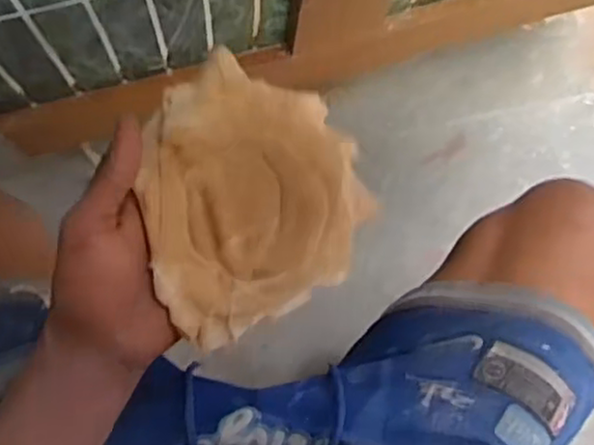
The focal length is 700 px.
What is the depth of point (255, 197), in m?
0.404
